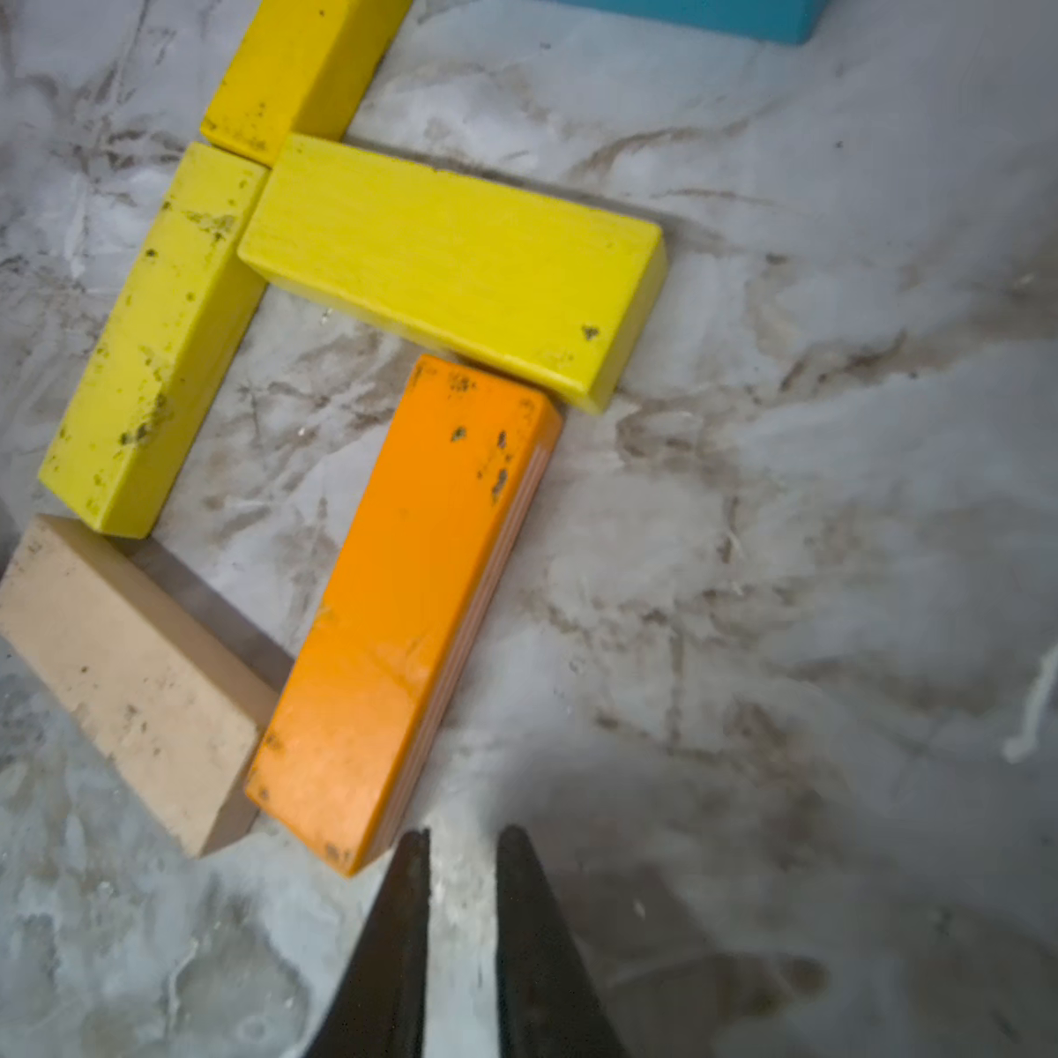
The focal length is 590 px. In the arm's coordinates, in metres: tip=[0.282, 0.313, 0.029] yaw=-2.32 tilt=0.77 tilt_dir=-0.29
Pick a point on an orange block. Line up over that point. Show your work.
Orange block: at (461, 465)
Going straight down, the gripper lands at: (499, 839)
Gap right in the picture ≈ -0.002 m
Gap up in the picture ≈ 0.062 m
Picture right, in the arm's axes = (cos(yaw), sin(yaw)) = (cos(-2.32), sin(-2.32)) = (-0.681, -0.732)
Picture up, in the arm's axes = (-sin(yaw), cos(yaw)) = (0.732, -0.681)
Move = gap right × picture right + gap up × picture up = -0.002 × (-0.681, -0.732) + 0.062 × (0.732, -0.681) = (0.047, -0.041) m
Goal = tip + move = (0.282, 0.313) + (0.047, -0.041) = (0.329, 0.272) m
Length of the move = √(0.047² + (-0.041)²) = 0.062 m
Lined up to begin with (within 0.02 m)? 0.062 ≥ 0.02, so no
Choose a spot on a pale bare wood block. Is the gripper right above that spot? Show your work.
Pale bare wood block: at (155, 689)
Going straight down, the gripper lands at: (499, 839)
Gap right in the picture ≈ -0.073 m
Gap up in the picture ≈ 0.024 m
Picture right, in the arm's axes = (cos(yaw), sin(yaw)) = (cos(-2.32), sin(-2.32)) = (-0.681, -0.732)
Picture up, in the arm's axes = (-sin(yaw), cos(yaw)) = (0.732, -0.681)
Move = gap right × picture right + gap up × picture up = -0.073 × (-0.681, -0.732) + 0.024 × (0.732, -0.681) = (0.067, 0.037) m
Goal = tip + move = (0.282, 0.313) + (0.067, 0.037) = (0.349, 0.350) m
Length of the move = √(0.067² + 0.037²) = 0.077 m
Lined up (within 0.02 m)? 0.077 ≥ 0.02, so no
